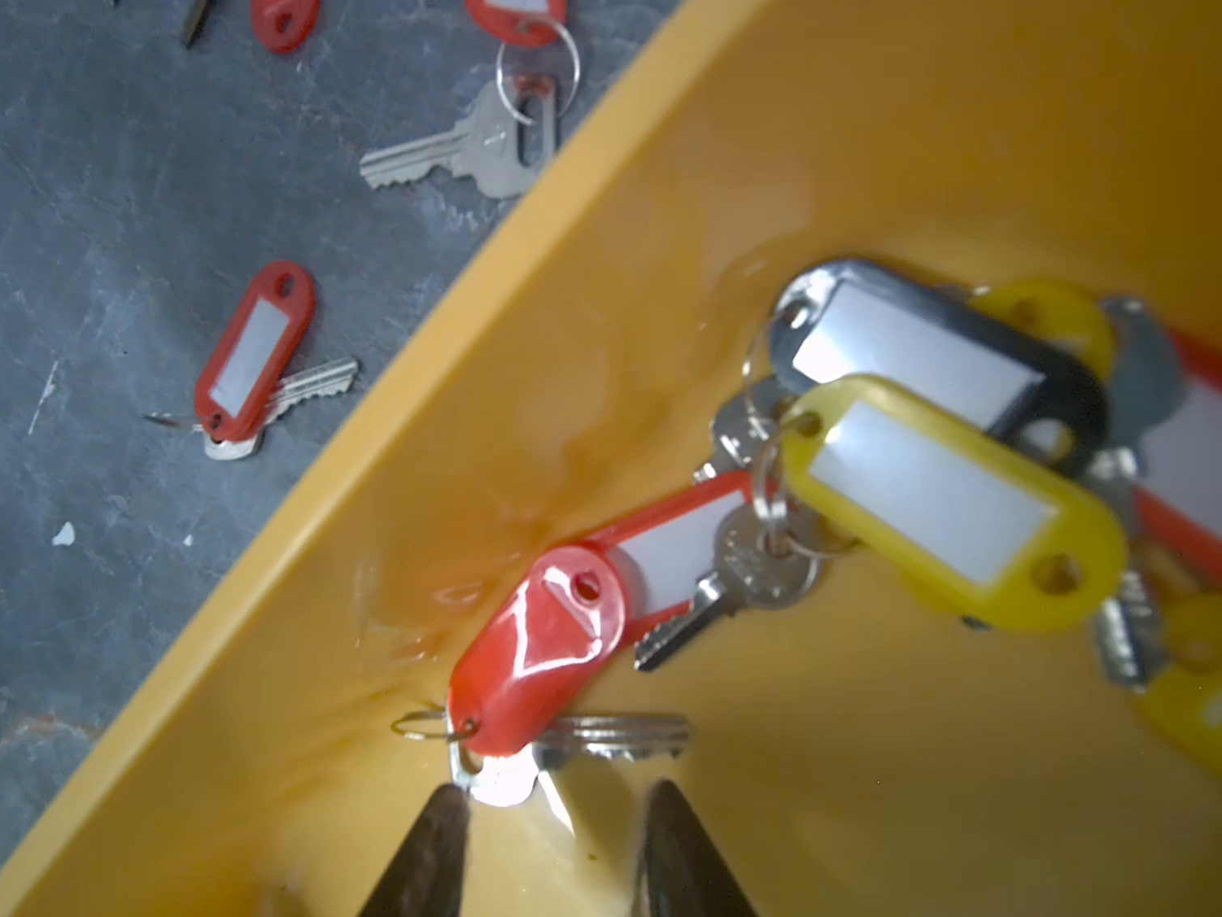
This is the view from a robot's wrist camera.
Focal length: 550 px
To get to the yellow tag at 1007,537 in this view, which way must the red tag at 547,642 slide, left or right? Right.
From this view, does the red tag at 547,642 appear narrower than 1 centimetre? No.
